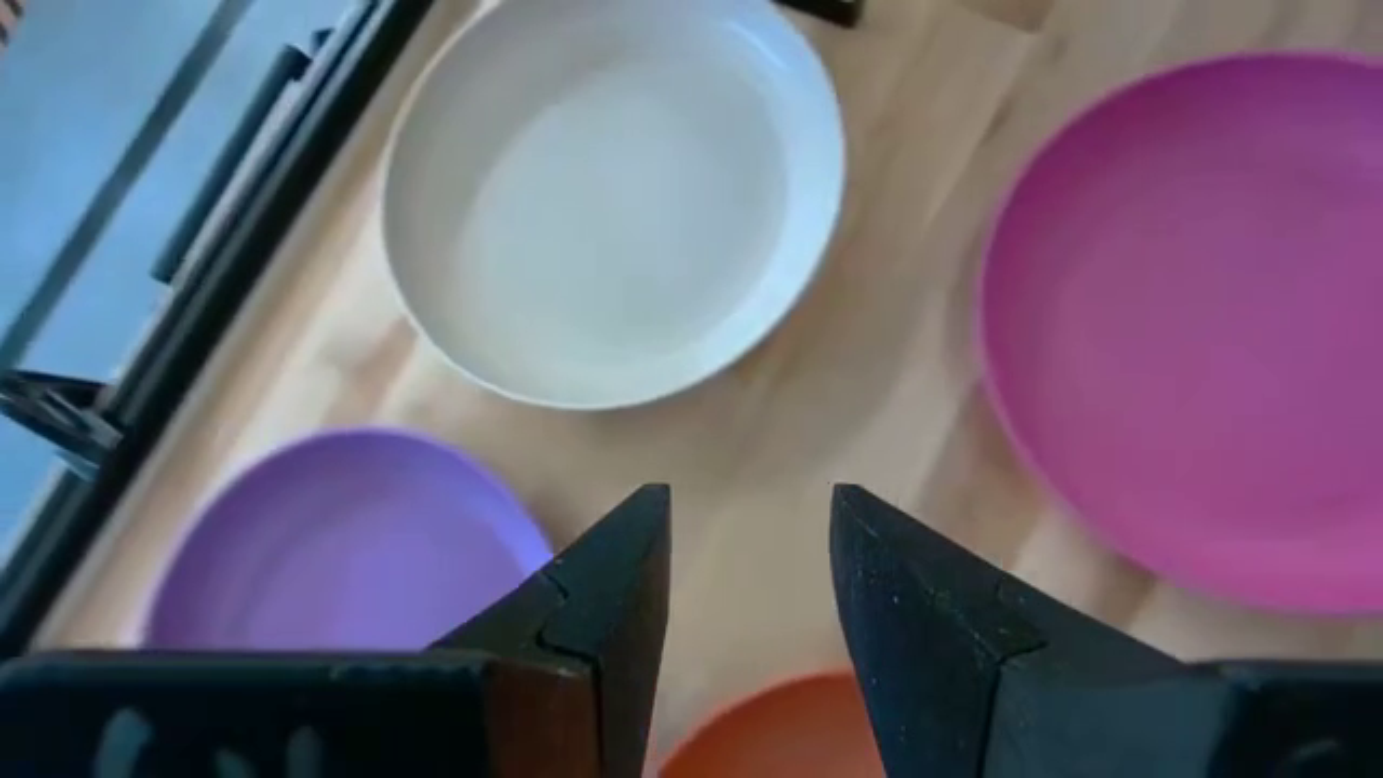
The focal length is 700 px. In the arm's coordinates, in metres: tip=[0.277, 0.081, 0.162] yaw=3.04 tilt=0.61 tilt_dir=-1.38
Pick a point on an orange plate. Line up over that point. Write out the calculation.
Orange plate: at (794, 733)
Going straight down, the gripper lands at: (812, 543)
Gap right in the image ≈ -0.009 m
Gap up in the image ≈ -0.067 m
Image right, in the arm's axes = (cos(yaw), sin(yaw)) = (cos(3.04), sin(3.04)) = (-0.995, 0.101)
Image up, in the arm's axes = (-sin(yaw), cos(yaw)) = (-0.101, -0.995)
Move = gap right * image right + gap up * image up = -0.009 * (-0.995, 0.101) + (-0.067) * (-0.101, -0.995) = (0.016, 0.066) m
Goal = tip + move = (0.277, 0.081) + (0.016, 0.066) = (0.293, 0.147) m
Distance to move = sqrt(0.016^2 + 0.066^2) = 0.068 m
Lined up to begin with (within 0.02 m)? 0.068 >= 0.02, so no
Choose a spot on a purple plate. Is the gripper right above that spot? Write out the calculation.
Purple plate: at (361, 541)
Going straight down, the gripper lands at: (812, 543)
Gap right in the image ≈ -0.194 m
Gap up in the image ≈ 0.002 m
Image right, in the arm's axes = (cos(yaw), sin(yaw)) = (cos(3.04), sin(3.04)) = (-0.995, 0.101)
Image up, in the arm's axes = (-sin(yaw), cos(yaw)) = (-0.101, -0.995)
Move = gap right * image right + gap up * image up = -0.194 * (-0.995, 0.101) + 0.002 * (-0.101, -0.995) = (0.193, -0.022) m
Goal = tip + move = (0.277, 0.081) + (0.193, -0.022) = (0.470, 0.059) m
Distance to move = sqrt(0.193^2 + (-0.022)^2) = 0.194 m
Lined up (within 0.02 m)? 0.194 >= 0.02, so no
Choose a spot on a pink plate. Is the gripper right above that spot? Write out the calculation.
Pink plate: at (1183, 282)
Going straight down, the gripper lands at: (812, 543)
Gap right in the image ≈ 0.144 m
Gap up in the image ≈ 0.095 m
Image right, in the arm's axes = (cos(yaw), sin(yaw)) = (cos(3.04), sin(3.04)) = (-0.995, 0.101)
Image up, in the arm's axes = (-sin(yaw), cos(yaw)) = (-0.101, -0.995)
Move = gap right * image right + gap up * image up = 0.144 * (-0.995, 0.101) + 0.095 * (-0.101, -0.995) = (-0.153, -0.080) m
Goal = tip + move = (0.277, 0.081) + (-0.153, -0.080) = (0.124, 0.001) m
Distance to move = sqrt((-0.153)^2 + (-0.080)^2) = 0.173 m
Lined up (within 0.02 m)? 0.173 >= 0.02, so no
